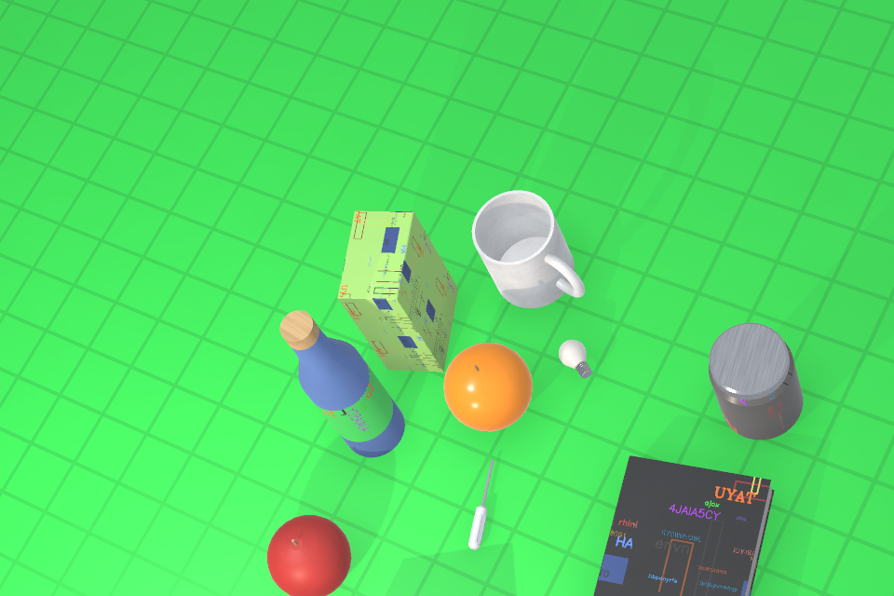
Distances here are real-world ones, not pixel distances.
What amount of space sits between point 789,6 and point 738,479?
0.516 meters

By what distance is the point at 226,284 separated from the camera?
1.998 m

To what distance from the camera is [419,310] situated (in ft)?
5.942

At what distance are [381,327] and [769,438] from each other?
14.47 inches

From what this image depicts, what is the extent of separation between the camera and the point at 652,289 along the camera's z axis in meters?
1.869

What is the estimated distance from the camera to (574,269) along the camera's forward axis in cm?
189.9

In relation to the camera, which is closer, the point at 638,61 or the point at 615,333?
the point at 615,333

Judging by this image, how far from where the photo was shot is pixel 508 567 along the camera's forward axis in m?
1.782

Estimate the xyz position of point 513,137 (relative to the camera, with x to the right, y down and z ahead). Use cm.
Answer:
(6.7, -16.3, 198.6)

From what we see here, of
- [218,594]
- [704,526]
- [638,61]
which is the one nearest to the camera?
[704,526]

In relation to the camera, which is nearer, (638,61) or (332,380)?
(332,380)

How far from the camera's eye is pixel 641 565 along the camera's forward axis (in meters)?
1.722

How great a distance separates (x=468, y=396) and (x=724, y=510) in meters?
0.253

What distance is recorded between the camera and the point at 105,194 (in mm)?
2090

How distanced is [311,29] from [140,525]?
0.573 meters

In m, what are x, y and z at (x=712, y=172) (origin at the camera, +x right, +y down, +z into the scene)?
(0.258, -0.122, 1.908)

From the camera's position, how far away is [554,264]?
1.816m
